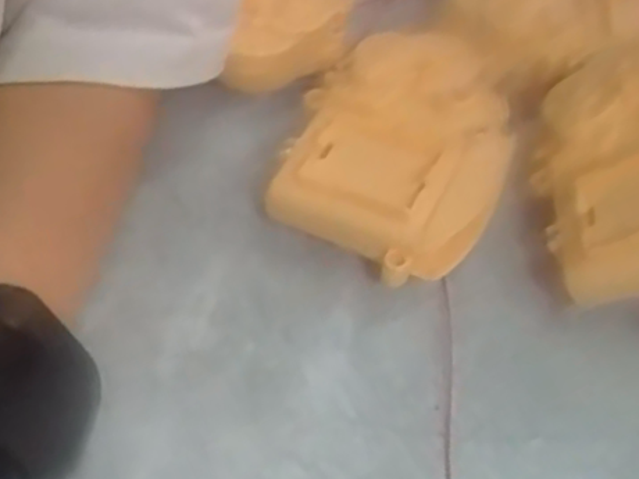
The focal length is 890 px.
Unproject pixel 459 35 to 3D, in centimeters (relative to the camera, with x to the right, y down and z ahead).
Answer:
(5.2, -7.6, 33.5)

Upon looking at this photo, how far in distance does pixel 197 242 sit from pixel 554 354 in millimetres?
125

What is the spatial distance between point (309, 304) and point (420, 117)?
0.245 ft

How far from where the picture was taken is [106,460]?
0.843 feet

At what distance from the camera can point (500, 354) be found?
11.51 inches

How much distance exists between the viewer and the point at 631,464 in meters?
0.267

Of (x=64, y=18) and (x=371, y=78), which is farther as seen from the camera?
(x=371, y=78)

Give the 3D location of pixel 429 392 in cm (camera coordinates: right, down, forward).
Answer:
(3.4, 4.7, 27.5)

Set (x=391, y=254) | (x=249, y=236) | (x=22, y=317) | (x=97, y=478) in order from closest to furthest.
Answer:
(x=22, y=317), (x=97, y=478), (x=391, y=254), (x=249, y=236)

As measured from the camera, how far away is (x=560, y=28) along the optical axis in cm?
34.4

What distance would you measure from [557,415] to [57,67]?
19.0cm

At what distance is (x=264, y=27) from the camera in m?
0.335

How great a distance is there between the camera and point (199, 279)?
0.981ft

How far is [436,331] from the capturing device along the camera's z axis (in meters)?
0.287

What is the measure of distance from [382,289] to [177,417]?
80mm

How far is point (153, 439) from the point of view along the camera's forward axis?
0.863 feet

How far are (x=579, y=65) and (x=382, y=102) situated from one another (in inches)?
3.15

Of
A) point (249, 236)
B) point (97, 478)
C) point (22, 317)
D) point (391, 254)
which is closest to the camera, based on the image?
point (22, 317)

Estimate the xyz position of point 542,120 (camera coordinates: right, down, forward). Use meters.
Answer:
(0.081, -0.043, 0.325)

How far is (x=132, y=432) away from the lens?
264mm

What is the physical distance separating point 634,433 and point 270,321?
0.117 m

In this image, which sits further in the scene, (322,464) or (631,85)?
(631,85)
